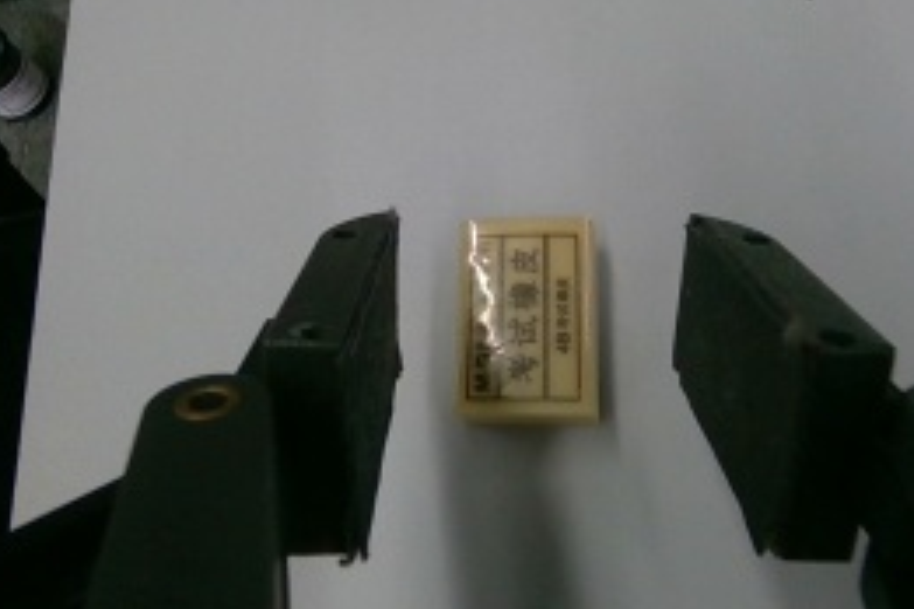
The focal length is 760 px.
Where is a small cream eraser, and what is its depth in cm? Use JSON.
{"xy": [530, 320], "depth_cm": 12.2}
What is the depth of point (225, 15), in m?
0.172
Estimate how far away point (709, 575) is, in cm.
11.6
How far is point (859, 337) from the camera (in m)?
0.070
